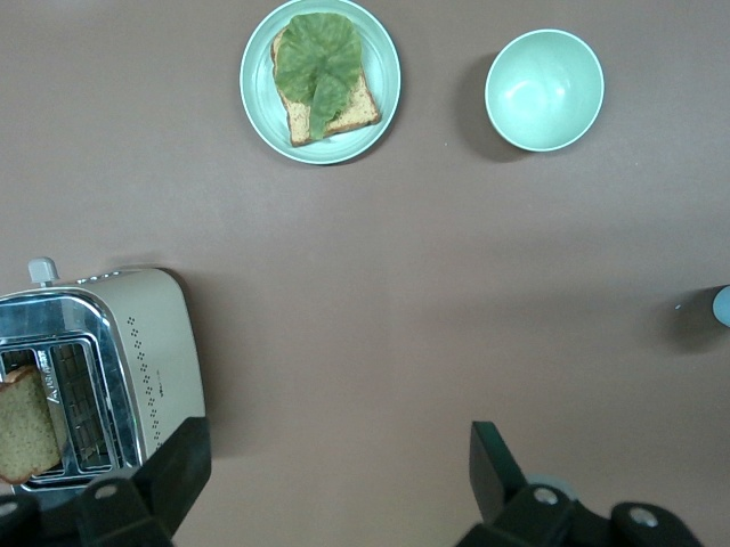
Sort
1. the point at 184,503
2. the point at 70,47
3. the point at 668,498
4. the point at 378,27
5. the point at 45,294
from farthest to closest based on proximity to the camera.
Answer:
the point at 668,498, the point at 70,47, the point at 378,27, the point at 45,294, the point at 184,503

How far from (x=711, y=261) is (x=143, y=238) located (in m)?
0.763

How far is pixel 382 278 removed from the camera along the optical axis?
1.966 ft

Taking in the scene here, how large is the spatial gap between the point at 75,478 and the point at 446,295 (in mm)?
480

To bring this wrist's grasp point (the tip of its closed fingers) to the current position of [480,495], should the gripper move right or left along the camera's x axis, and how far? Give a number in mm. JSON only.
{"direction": "right", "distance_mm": 45}

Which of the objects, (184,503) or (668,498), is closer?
(184,503)

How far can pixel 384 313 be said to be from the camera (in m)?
0.606

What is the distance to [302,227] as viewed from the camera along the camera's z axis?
1.945 ft

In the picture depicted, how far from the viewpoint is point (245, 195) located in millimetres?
589

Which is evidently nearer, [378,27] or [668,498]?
[378,27]

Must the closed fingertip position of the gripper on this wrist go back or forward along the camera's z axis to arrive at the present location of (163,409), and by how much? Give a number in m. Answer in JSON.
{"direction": "forward", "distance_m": 0.344}

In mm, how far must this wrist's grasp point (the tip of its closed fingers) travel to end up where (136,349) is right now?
388

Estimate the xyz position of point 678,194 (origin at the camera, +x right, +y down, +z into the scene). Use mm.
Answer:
(401, -109, 567)

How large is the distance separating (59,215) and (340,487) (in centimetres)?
55.1

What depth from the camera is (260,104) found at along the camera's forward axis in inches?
21.98

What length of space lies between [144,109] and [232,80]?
0.124m

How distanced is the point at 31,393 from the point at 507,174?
1.950 feet

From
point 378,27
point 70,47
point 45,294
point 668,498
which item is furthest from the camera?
point 668,498

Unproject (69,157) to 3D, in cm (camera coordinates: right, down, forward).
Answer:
(-40.4, -16.3, 59.0)

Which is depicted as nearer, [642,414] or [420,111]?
[420,111]

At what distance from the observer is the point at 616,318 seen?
0.595 metres

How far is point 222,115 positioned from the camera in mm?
575

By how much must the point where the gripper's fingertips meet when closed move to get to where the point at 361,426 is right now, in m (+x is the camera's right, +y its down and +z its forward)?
(-0.001, 0.150, 0.469)

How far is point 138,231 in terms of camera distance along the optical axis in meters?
0.602

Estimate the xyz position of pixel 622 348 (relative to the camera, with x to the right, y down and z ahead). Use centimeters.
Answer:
(34.7, 9.5, 60.1)

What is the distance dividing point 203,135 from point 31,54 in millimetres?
244

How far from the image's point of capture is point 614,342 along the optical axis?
0.600m
